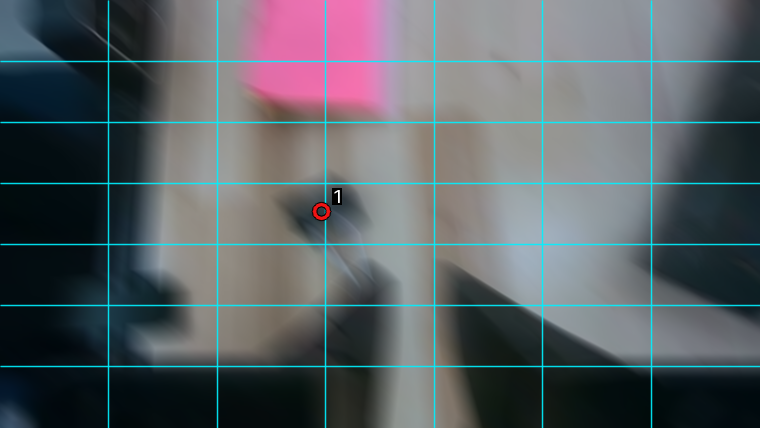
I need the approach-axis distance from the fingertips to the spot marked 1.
Approx. 0.083m.
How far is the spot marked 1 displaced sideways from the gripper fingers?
About 0.041m to the left.
